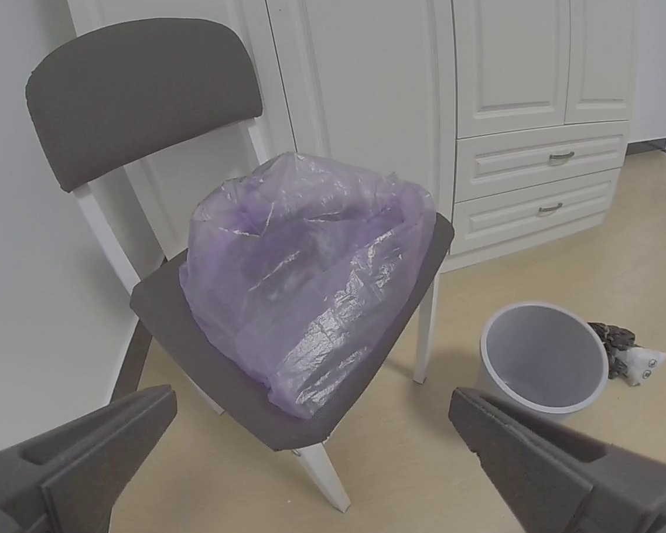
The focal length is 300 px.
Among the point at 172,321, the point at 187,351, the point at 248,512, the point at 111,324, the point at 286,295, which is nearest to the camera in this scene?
the point at 286,295

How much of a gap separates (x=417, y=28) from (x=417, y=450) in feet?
2.892

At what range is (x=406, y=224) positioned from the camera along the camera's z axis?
0.332m

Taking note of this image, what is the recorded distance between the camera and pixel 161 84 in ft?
1.188

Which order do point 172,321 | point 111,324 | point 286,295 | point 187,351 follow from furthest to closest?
point 111,324 > point 172,321 > point 187,351 > point 286,295

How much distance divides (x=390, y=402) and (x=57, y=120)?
796 mm

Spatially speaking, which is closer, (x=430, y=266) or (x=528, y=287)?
(x=430, y=266)

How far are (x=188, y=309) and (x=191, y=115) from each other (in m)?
0.305

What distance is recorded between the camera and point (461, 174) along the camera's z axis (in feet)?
2.484

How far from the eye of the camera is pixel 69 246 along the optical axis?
1.960 feet

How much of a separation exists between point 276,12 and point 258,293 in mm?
546

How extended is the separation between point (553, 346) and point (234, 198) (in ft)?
2.118

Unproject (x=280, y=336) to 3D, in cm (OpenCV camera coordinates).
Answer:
(-3.9, 5.3, 22.5)

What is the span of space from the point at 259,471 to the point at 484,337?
20.57 inches

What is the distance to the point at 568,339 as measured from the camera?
50.0cm

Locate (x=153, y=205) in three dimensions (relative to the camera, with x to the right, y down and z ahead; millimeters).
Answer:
(-424, -141, 637)

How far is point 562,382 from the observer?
1.692 feet

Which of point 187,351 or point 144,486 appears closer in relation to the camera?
point 187,351

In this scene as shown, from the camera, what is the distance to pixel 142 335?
85.2 centimetres

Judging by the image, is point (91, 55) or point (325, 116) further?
point (325, 116)

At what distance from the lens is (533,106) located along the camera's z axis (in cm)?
67.8

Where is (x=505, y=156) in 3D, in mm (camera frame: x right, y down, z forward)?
(481, -294, 746)

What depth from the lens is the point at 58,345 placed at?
0.502 m
